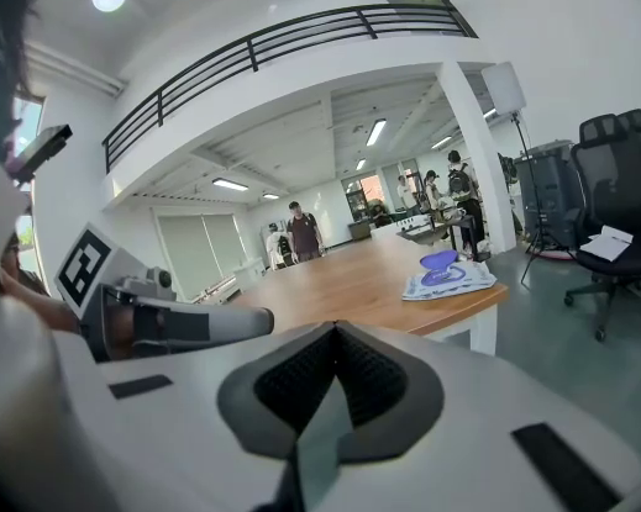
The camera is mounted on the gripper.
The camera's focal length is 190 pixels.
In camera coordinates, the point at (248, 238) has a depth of 564 cm.
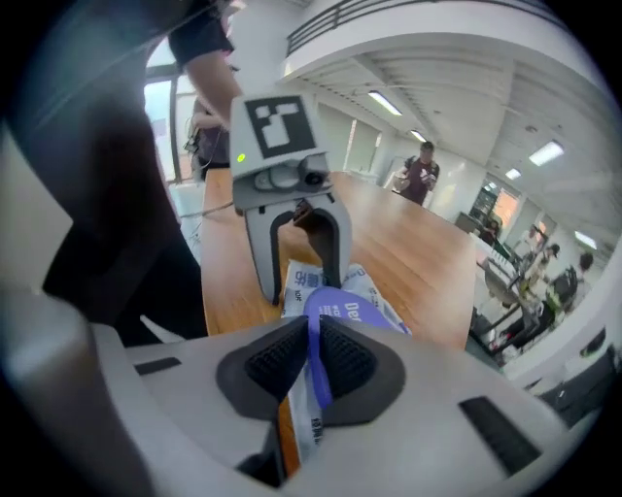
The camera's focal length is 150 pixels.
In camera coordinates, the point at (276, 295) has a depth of 14 cm.
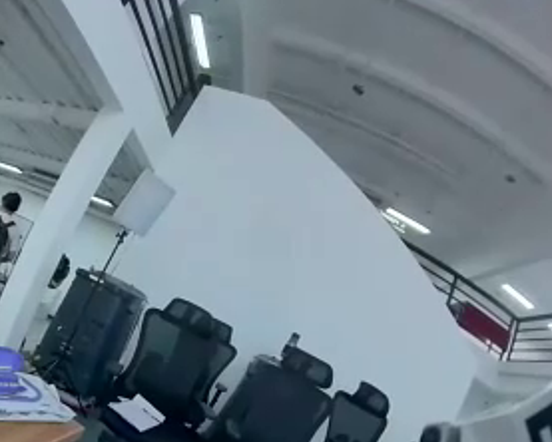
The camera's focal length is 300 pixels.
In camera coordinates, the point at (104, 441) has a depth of 136 cm.
